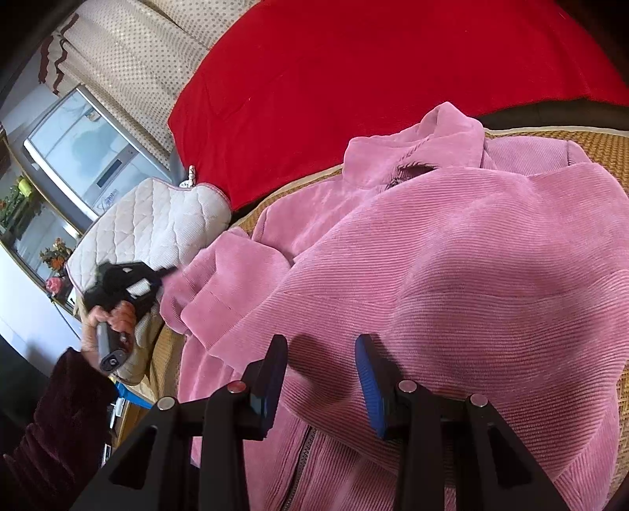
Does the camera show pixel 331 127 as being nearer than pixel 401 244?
No

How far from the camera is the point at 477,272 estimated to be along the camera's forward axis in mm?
95

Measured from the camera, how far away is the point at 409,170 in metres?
0.18

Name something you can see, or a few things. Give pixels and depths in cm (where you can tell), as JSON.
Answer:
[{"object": "pink corduroy jacket", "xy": [453, 282], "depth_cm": 10.2}, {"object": "red cushion", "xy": [374, 79]}]

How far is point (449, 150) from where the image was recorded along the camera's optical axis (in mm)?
154

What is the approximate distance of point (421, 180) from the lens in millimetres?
141

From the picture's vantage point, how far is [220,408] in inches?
2.64

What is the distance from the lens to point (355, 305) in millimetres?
139

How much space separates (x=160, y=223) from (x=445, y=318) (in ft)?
2.71

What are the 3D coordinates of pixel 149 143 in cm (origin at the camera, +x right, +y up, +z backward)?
(-88.9, 69.0, -91.8)

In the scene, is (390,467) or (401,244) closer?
(390,467)

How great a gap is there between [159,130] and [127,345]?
3.851ft

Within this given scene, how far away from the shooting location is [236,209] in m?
0.62

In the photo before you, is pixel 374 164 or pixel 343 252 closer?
pixel 343 252

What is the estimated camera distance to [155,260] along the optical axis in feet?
1.66

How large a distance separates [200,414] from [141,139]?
1.42m

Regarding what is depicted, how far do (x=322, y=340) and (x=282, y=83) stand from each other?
511 millimetres

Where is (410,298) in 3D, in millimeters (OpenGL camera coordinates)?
(48, -13, -116)
